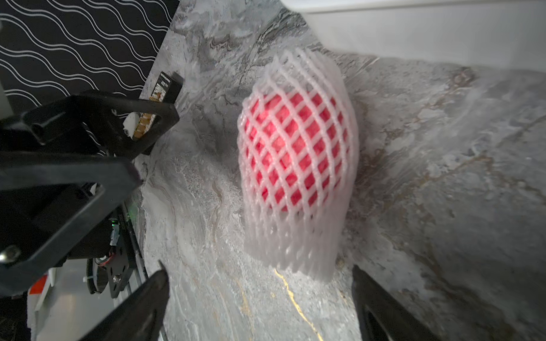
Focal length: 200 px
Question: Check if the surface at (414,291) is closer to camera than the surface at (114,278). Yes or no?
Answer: Yes.

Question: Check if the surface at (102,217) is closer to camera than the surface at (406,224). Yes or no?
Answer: Yes.

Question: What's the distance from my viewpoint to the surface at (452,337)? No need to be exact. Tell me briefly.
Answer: Relative to the camera, the surface at (452,337) sits at a depth of 4 inches.

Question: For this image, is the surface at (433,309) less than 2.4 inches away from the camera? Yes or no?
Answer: No.

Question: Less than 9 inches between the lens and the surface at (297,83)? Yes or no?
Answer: Yes.

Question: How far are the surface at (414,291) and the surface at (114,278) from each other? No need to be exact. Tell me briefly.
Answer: The Euclidean distance from the surface at (414,291) to the surface at (114,278) measures 15 inches.

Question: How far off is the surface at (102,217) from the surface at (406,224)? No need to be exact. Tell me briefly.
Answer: The straight-line distance between the surface at (406,224) and the surface at (102,217) is 7 inches.

